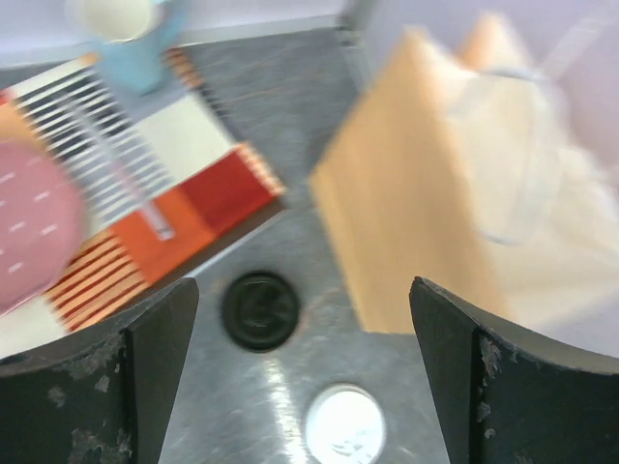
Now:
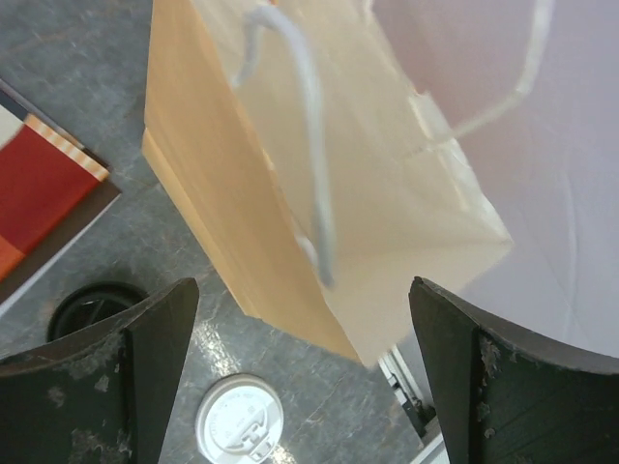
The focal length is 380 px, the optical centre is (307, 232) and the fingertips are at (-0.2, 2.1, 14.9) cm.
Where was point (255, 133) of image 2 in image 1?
[455, 152]
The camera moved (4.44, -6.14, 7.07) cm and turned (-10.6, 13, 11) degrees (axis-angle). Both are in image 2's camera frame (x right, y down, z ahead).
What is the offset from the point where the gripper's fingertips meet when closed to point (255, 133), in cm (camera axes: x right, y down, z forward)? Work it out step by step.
Match in image 1: (455, 152)
Lens distortion: small
With the camera's turn undone = (455, 152) rotated by (10.6, -13, -11) degrees = (344, 62)
Parallax in x = 344 - 255 = 89 px
Pixels from centre = 344 - 307 = 37 px
Depth = (focal length * move right - pixels from centre * move ahead) / parallax = (380 * 4.44 - 37 * 7.07) / 89 = (1687.2 - 261.59) / 89 = 1425.61 / 89 = 16.0 cm
Right of the camera = (x - centre x) * depth / focal length = (255 - 307) * 16.0 / 380 = -2.2 cm
Down from the camera = (y - centre y) * depth / focal length = (133 - 232) * 16.0 / 380 = -4.2 cm
From the fingertips = (right, down, depth) - fingertips = (-2.2, -4.2, 16.0) - (-0.2, 2.1, 14.9) = (-2.0, -6.3, 1.1) cm
Between the fingers? no
